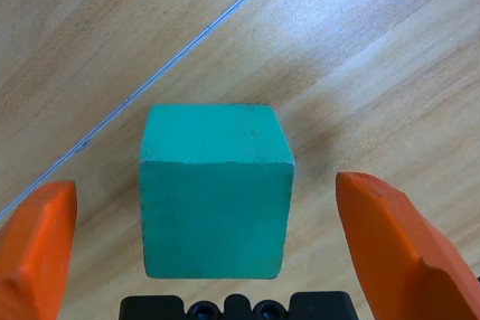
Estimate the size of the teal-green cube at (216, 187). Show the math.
Real span ≈ 5.4 cm
Opposite edges: (215, 277), (217, 104)
Span in the image = √((217 − 215)² + (277 − 104)²) = 173 px
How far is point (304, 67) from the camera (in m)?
0.140
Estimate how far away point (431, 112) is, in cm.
14.7
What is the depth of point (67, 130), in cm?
15.3
